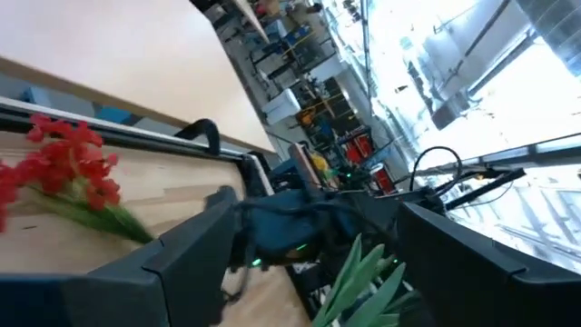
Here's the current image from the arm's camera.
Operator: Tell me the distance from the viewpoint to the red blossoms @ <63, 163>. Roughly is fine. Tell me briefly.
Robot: Maybe 0.3 m.
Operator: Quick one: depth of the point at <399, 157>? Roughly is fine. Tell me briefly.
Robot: Estimated at 5.1 m.
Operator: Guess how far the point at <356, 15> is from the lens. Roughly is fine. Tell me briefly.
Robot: Approximately 5.2 m.
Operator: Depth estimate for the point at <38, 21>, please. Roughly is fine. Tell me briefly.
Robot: Looks like 0.4 m.
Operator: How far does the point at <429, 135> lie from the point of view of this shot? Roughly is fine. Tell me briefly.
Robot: Around 5.0 m.
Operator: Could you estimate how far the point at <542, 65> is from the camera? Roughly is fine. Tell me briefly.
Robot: Depth: 2.7 m.
